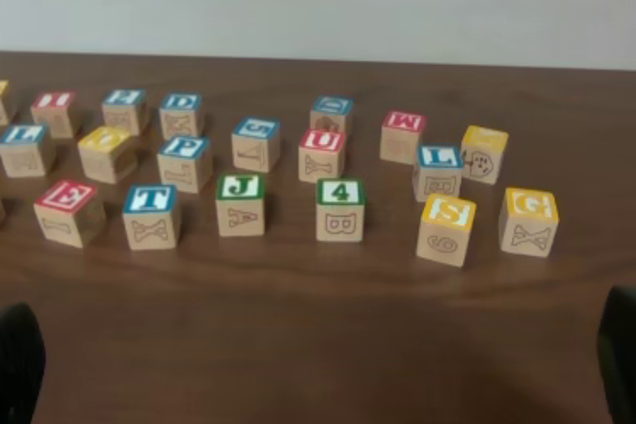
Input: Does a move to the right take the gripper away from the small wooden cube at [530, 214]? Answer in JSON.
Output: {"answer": false}
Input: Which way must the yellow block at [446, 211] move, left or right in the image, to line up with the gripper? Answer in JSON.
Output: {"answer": "left"}
